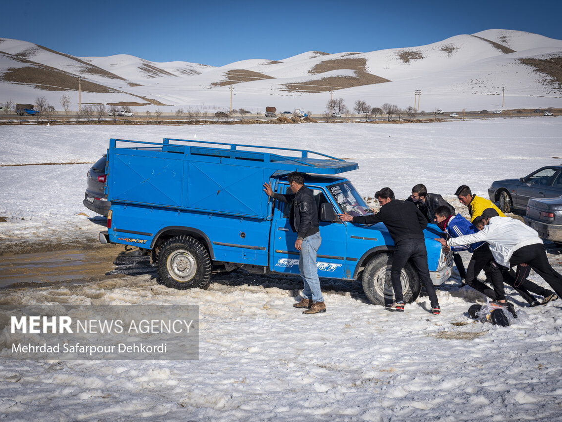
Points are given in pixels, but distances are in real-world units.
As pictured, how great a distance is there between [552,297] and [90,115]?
59.8m

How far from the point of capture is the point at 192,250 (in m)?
7.54

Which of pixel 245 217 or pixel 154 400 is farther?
pixel 245 217

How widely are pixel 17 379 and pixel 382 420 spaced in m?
3.43

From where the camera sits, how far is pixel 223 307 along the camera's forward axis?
6.83m

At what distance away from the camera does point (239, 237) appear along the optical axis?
7.43m

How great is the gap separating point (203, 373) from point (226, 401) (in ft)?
2.14

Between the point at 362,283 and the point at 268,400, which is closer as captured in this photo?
the point at 268,400

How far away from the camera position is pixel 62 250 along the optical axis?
9970mm

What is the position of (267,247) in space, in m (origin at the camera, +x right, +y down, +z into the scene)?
(-0.21, 0.56, 7.30)

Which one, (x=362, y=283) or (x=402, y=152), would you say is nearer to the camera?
(x=362, y=283)

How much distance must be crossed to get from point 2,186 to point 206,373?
605 inches

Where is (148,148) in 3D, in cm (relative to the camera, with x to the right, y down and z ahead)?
(-243, -115, 862)

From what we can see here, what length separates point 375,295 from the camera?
22.9 feet

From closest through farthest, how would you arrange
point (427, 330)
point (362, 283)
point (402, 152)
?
1. point (427, 330)
2. point (362, 283)
3. point (402, 152)

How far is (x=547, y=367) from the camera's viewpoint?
478 cm

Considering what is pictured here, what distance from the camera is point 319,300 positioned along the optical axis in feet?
22.1

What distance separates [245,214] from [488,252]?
3.69m

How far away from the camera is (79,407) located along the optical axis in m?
4.08

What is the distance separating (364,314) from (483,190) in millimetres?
13505

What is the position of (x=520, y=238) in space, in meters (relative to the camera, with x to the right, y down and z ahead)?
(3.30, 0.37, 6.35)

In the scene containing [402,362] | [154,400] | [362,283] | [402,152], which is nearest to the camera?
[154,400]

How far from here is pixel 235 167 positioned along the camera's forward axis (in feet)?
24.4
